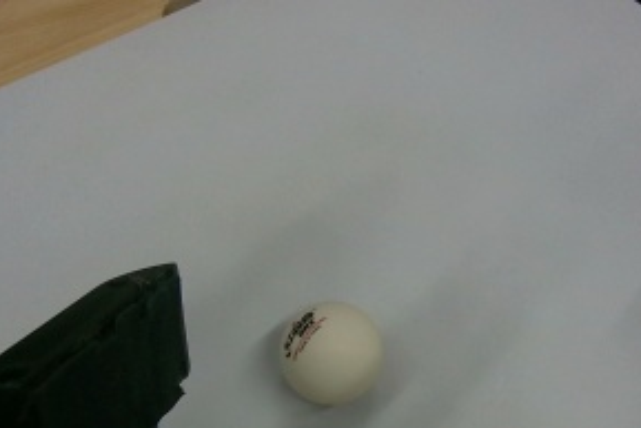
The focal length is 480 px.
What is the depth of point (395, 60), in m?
0.300
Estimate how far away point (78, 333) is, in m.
0.065
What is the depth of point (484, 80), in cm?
30.2
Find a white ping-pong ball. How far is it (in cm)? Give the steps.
Position in the image: (331, 353)
Edge pixels: (278, 353), (382, 353)
Size in pixels = 382 - 278 = 104 px
Actual size ~ 3.9 cm
Depth = focal length * actual size / size in pixels = 480 * 3.9 / 104 = 18.0 cm
